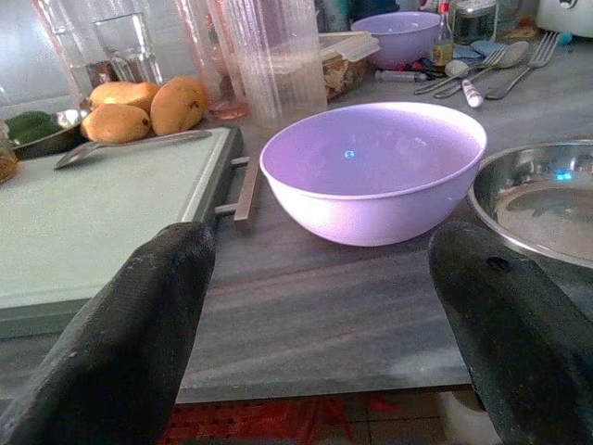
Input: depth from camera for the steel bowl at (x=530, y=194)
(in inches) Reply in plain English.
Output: 9.7 inches or so.
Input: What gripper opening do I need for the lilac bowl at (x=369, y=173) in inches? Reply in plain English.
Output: 4.4 inches or so.
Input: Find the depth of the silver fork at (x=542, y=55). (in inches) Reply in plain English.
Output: 20.0 inches from the camera.
